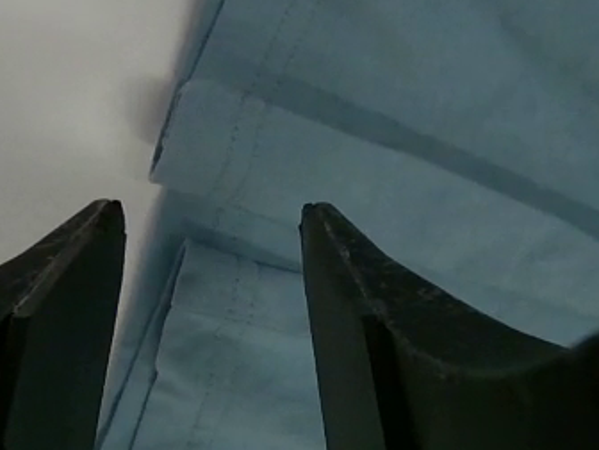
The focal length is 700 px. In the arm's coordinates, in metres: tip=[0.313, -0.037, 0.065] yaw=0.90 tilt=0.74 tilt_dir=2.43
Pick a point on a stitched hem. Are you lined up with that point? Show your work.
Stitched hem: pixel (250, 120)
Going straight down, the gripper lands at: (208, 174)
Offset right in the picture ≈ 0.012 m
Offset up in the picture ≈ 0.015 m
Picture right, in the arm's axes = (cos(yaw), sin(yaw)) = (cos(0.90), sin(0.90)) = (0.622, 0.783)
Picture up, in the arm's axes = (-sin(yaw), cos(yaw)) = (-0.783, 0.622)
Move = offset right × picture right + offset up × picture up = 0.012 × (0.622, 0.783) + 0.015 × (-0.783, 0.622) = (-0.004, 0.019) m
New position = tip + move = (0.313, -0.037) + (-0.004, 0.019) = (0.309, -0.018) m
Distance to move = √((-0.004)² + 0.019²) = 0.019 m
Lined up (within 0.02 m)? 0.019 < 0.02, so yes
